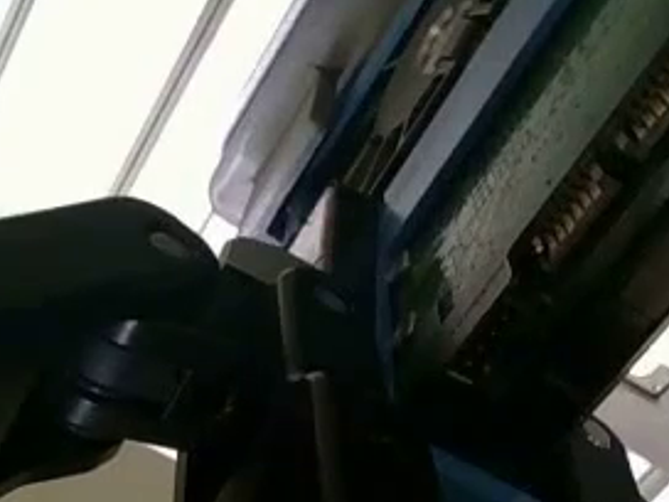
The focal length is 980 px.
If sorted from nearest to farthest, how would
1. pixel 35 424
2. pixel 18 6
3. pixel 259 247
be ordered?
pixel 35 424, pixel 259 247, pixel 18 6

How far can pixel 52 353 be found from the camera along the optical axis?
0.323 feet

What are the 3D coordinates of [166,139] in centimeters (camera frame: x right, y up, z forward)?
(-4.2, 2.8, 25.1)

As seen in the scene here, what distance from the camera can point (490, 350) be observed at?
0.116 meters

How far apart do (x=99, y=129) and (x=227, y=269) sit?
0.142 m

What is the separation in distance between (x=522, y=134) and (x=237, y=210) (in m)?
0.129

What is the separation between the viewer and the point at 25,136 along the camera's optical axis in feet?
0.831

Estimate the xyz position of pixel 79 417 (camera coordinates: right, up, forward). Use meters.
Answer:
(-0.027, -0.018, 0.104)

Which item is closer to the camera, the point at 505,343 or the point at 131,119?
the point at 505,343

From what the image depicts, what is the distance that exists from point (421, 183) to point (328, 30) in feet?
0.319

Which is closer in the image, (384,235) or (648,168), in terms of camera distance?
(648,168)

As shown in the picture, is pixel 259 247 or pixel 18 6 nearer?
pixel 259 247

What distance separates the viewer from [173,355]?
106 mm

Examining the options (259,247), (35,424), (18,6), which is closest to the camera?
(35,424)

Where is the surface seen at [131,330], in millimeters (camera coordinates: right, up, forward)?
(-21, -8, 103)

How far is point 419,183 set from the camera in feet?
0.470

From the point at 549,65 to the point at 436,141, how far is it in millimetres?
24

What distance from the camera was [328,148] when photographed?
0.657ft

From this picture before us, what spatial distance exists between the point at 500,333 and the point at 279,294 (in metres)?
0.027

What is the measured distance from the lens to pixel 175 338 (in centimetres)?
10.5

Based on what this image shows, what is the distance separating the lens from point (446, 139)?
0.467ft

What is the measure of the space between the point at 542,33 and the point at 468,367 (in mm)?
46

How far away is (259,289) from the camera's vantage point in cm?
12.0
